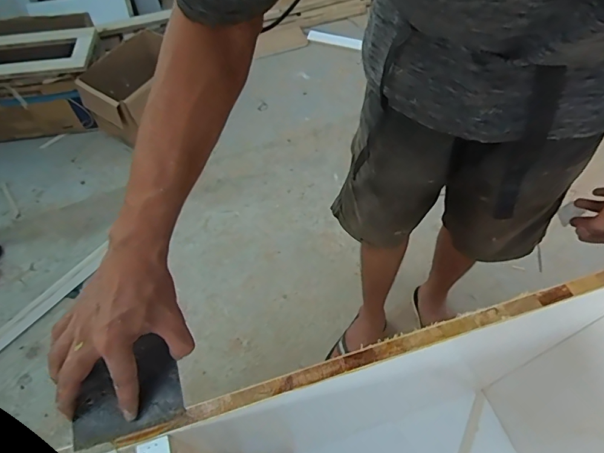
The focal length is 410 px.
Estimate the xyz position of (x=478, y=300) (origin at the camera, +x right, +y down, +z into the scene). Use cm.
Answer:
(52.5, 22.2, 126.3)

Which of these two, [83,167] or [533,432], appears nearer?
[533,432]

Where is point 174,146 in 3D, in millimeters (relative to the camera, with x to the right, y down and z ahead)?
(-114, -71, 355)

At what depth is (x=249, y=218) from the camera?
1.388 m

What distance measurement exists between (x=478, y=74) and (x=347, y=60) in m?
1.534

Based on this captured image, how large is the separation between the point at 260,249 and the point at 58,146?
0.950 meters

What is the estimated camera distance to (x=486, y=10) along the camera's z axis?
0.948 feet

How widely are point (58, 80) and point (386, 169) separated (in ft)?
4.231

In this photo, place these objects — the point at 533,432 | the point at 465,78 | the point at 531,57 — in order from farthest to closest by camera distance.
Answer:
the point at 533,432, the point at 465,78, the point at 531,57

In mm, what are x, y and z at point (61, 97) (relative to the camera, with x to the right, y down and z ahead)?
(-867, -466, 1417)

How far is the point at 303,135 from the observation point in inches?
63.46

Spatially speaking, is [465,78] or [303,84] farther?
[303,84]

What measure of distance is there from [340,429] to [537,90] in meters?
0.885

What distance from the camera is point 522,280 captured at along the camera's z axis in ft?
4.095

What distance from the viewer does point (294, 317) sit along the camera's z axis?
3.917ft

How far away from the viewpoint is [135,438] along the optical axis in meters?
0.370

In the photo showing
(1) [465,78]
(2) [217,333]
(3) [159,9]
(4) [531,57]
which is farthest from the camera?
(3) [159,9]

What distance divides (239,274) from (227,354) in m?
0.253

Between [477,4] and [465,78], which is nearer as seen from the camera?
[477,4]

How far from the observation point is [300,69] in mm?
1786

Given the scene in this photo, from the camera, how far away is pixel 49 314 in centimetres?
116.4

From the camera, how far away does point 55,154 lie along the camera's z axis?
1.534m

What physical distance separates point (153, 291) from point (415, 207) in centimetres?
51.5
